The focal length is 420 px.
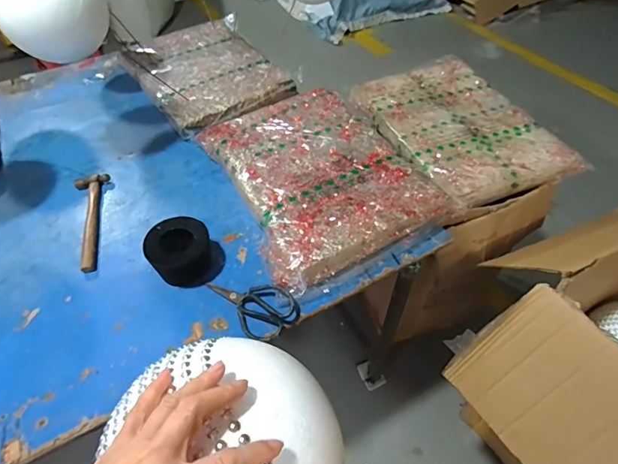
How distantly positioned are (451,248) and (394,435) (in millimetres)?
643

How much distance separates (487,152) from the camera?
1.00 metres

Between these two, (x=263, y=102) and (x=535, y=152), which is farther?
(x=263, y=102)

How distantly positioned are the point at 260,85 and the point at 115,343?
78.2 centimetres

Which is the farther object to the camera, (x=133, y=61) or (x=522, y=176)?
(x=133, y=61)

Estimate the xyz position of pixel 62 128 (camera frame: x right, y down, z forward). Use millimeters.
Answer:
(-693, -292, 1162)

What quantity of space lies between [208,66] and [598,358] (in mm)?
1198

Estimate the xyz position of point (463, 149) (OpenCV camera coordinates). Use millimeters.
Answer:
(376, -201, 1018)

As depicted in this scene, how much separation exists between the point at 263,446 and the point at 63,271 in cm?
73.1

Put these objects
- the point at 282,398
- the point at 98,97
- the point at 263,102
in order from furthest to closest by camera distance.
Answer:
the point at 98,97 > the point at 263,102 > the point at 282,398

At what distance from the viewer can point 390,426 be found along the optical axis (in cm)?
128.8

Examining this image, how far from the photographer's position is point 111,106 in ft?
4.06

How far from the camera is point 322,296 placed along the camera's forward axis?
0.76m

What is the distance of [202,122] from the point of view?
1088mm

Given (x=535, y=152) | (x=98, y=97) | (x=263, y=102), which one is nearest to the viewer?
(x=535, y=152)

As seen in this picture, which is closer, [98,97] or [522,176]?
[522,176]

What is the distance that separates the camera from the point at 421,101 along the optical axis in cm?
117.3

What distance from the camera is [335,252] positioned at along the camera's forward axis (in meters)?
0.76

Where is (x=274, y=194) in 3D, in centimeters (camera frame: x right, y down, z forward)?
(-7.1, -7.8, 85.7)

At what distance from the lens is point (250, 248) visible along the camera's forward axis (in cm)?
84.2

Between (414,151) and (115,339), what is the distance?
771mm

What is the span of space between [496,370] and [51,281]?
868 millimetres

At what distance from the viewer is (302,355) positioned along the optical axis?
1.38 meters
